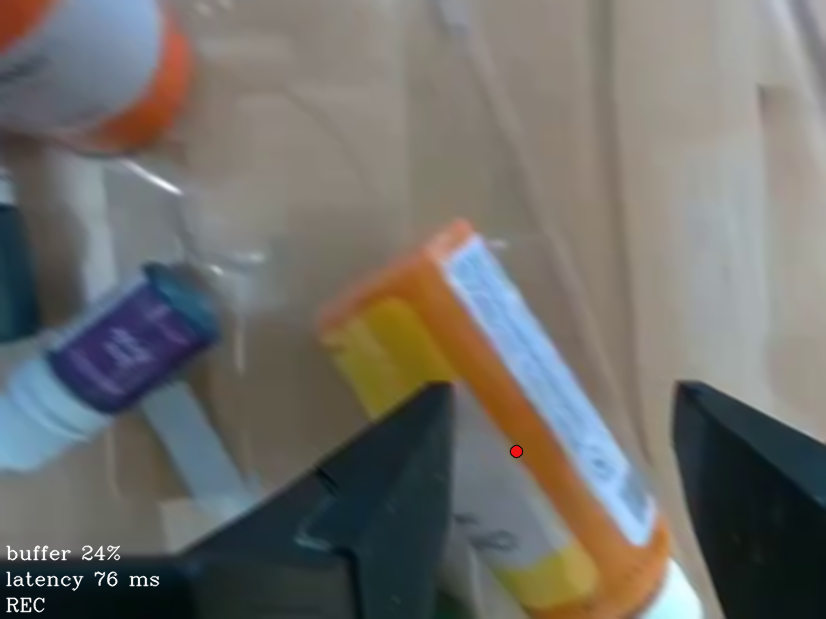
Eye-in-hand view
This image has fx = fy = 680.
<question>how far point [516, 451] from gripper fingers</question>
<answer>It's 14 millimetres.</answer>
